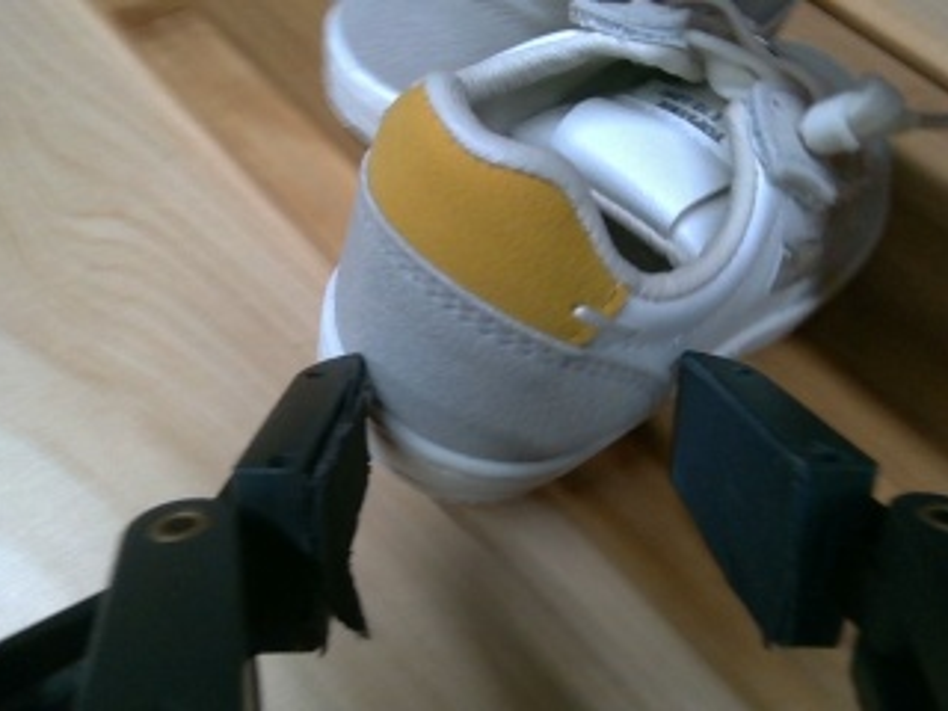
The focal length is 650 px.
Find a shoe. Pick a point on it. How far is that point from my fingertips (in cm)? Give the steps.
Where the fingertips would meet: at (517, 392), depth ≈ 11.2 cm
Shoe: at (623, 199), depth ≈ 10.4 cm
Ahead = object depth − fingertip depth = 10.4 − 11.2 = -0.8 cm
Right of the fingertips ≈ 1.7 cm
Down from the fingertips ≈ -3.2 cm
Total distance = √(ahead² + right² + down²) = √((-0.8)² + 1.7² + (-3.2)²) = 3.7 cm
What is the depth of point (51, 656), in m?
0.059
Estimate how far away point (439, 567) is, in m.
0.131
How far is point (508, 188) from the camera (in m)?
0.078
